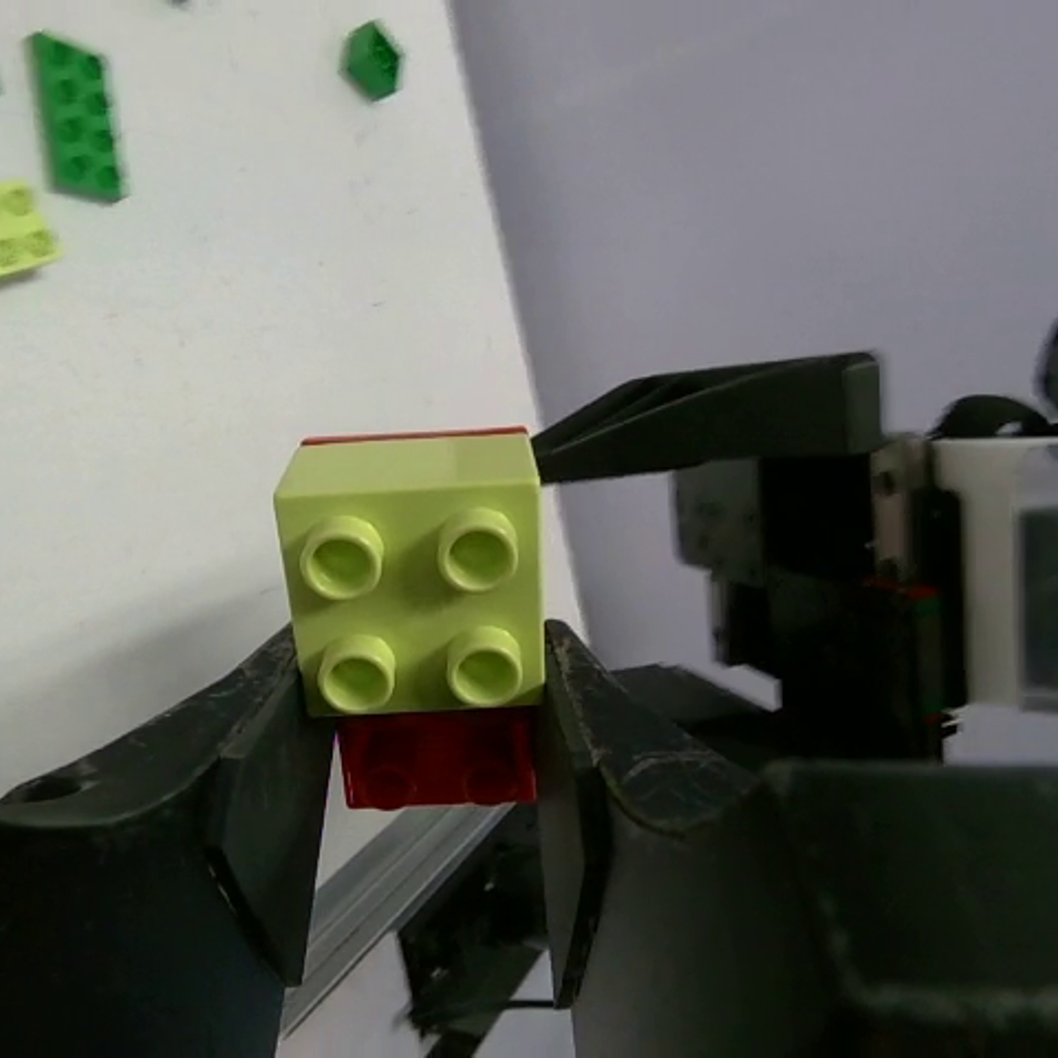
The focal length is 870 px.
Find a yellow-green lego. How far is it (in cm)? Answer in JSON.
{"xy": [411, 538], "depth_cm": 10.2}
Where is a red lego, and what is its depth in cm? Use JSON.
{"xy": [406, 759], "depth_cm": 12.2}
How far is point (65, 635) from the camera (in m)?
0.346
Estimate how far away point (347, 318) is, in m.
0.524
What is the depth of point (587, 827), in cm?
7.6
